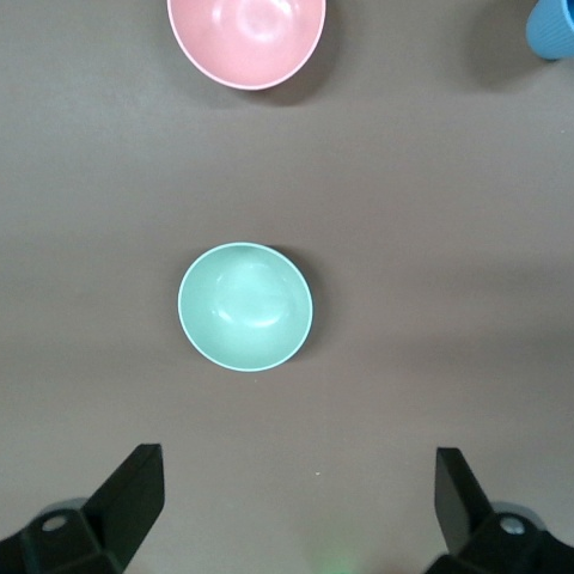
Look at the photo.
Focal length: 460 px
How big a vertical shift, in the end effector's frame, aims the gripper at the bowl near (244, 301), in centimetres? Leave out the unit. Count down as positive.
=> -0.5
From the fingertips, how far forward (along the gripper axis) is the bowl near (244, 301), in centimetres? Leave out the unit.
=> 35.3
Do you need to move left to be aligned with the bowl near (244, 301)? Write 1 for yes and 0 for no.
=> 1
